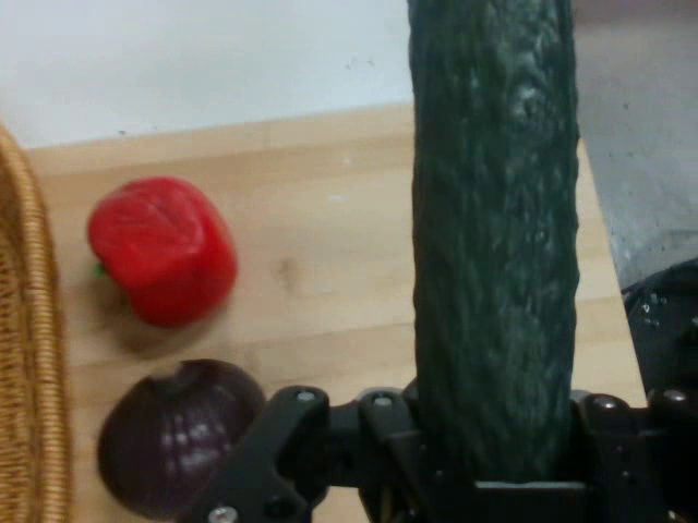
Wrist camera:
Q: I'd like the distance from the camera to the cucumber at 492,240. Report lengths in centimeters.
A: Approximately 11.8 cm
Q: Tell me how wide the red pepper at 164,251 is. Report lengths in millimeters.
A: Approximately 63 mm
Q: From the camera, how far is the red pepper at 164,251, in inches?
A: Approximately 12.9 in
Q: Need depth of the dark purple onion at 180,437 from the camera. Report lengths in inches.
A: Approximately 11.7 in
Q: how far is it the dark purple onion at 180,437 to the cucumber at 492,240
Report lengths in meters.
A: Approximately 0.221 m
